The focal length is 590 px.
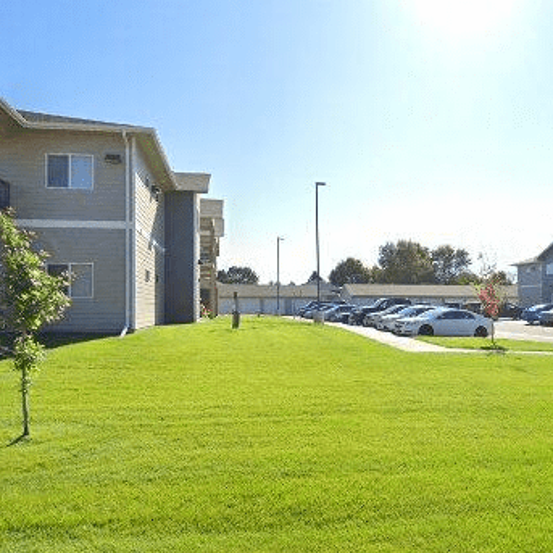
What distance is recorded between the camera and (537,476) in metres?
5.93

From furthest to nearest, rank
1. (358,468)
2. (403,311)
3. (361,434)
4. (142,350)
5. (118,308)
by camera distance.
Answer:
(403,311) > (118,308) > (142,350) > (361,434) > (358,468)

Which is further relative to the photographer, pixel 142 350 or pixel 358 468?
pixel 142 350

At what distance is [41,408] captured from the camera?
29.7ft

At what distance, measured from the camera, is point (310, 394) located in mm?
10345

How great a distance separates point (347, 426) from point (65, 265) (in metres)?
14.4

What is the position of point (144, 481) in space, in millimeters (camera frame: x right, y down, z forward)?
(-1339, 2098, 5949)

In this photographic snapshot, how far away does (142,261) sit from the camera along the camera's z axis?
2235cm

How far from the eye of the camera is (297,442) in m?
7.23

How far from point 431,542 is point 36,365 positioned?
18.3 feet

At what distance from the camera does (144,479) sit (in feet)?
19.7

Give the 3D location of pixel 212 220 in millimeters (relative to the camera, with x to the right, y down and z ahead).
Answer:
(-3978, -3424, 37317)

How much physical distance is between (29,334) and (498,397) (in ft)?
24.9

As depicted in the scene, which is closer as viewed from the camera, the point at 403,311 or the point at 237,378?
the point at 237,378

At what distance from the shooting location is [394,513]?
510cm

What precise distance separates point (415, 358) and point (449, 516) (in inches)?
439

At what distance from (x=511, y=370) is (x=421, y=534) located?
10.0 m

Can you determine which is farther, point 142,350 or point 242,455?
point 142,350

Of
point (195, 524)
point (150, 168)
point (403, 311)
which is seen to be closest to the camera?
point (195, 524)

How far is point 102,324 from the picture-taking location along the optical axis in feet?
65.0

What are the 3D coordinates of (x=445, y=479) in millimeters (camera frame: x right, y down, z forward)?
(1751, 2108, 5886)

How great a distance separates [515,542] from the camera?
450cm

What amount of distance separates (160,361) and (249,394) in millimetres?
4294
